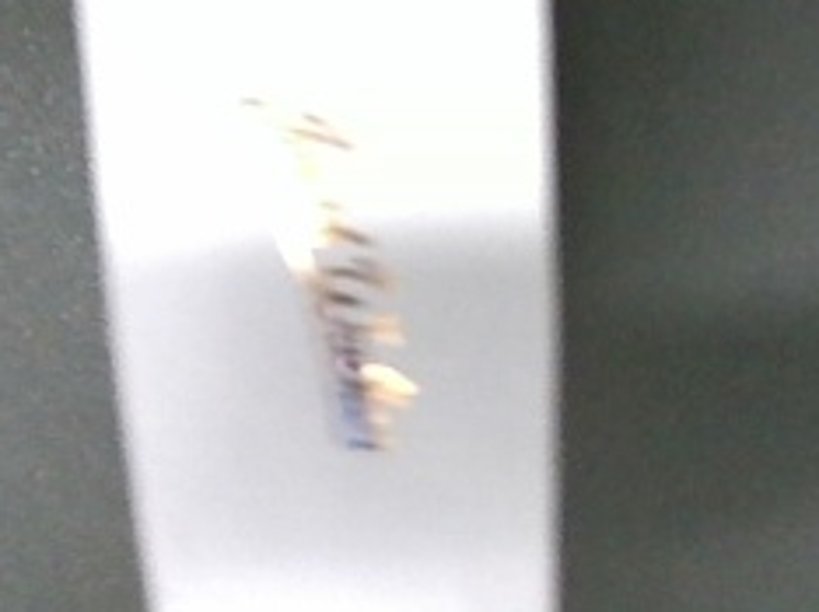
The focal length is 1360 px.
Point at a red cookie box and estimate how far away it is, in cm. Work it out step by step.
Location: (323, 407)
Opposite edges: (120, 422), (557, 394)
Apparent size = sqrt((557 - 120)^2 + (422 - 394)^2) = 438 px
Actual size: about 3.8 cm
Depth = focal length * actual size / apparent size = 1360 * 3.8 / 438 = 11.8 cm
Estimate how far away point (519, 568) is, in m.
0.120
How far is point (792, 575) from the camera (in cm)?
20.7
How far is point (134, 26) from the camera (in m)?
0.112
